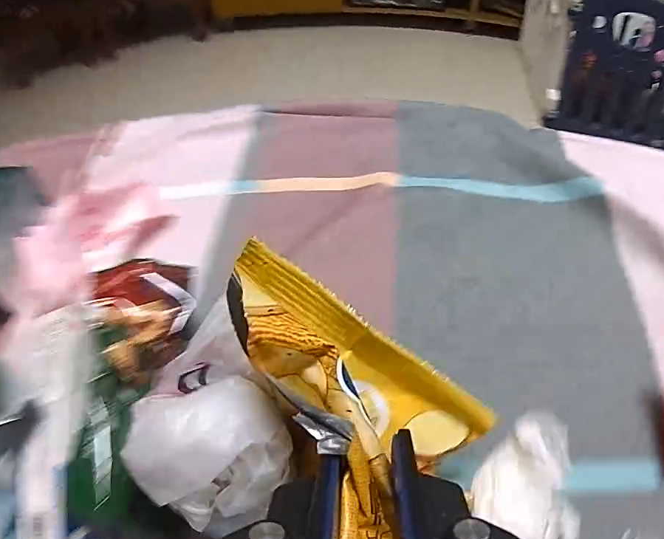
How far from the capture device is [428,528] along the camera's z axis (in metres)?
0.075

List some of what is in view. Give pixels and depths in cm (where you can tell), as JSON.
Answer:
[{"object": "yellow snack wrapper", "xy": [347, 369], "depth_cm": 13.0}, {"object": "white tissue", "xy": [532, 487]}, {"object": "white plastic bag", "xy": [207, 450], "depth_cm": 12.2}]

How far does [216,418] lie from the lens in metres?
0.127

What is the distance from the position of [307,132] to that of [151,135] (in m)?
0.150

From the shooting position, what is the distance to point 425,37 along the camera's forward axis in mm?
1798

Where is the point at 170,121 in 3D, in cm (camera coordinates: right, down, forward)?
(-15.5, -14.4, 40.1)

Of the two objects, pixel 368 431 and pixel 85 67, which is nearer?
pixel 368 431

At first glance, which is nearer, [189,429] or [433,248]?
[189,429]

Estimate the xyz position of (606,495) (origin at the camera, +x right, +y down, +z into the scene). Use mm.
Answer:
(128, 102, 164)

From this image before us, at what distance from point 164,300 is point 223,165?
17.4 centimetres

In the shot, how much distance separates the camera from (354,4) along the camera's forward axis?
1824 millimetres

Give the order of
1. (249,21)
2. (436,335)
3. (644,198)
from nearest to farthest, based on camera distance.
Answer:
(436,335)
(644,198)
(249,21)

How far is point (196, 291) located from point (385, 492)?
0.622ft

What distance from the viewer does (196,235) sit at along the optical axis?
0.969 ft

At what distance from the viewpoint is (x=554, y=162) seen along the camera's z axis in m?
0.318

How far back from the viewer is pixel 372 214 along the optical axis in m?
0.296

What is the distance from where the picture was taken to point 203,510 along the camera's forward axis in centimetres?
12.6
